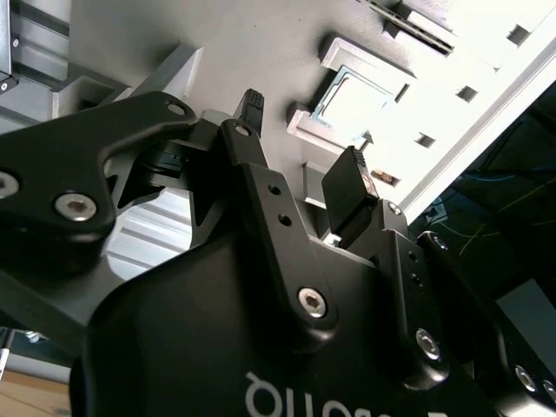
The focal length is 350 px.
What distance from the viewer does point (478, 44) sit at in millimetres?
205

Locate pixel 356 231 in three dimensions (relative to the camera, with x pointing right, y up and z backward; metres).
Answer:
(0.031, -0.009, -0.132)

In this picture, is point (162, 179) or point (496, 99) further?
point (496, 99)

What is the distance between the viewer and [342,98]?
0.690 ft

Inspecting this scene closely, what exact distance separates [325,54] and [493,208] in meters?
1.340

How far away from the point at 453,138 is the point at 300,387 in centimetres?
23.5

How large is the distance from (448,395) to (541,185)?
1452mm

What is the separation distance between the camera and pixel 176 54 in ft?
0.631

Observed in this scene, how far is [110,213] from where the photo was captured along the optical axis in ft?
0.220

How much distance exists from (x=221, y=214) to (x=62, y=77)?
0.659ft

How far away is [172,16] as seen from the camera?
0.197 metres

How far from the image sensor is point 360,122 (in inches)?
8.65

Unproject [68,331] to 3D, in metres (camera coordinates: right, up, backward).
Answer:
(-0.037, -0.022, -0.061)

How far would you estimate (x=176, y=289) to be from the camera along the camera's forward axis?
0.066m

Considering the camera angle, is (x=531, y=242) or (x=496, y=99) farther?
(x=531, y=242)

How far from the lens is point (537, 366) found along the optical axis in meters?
0.095
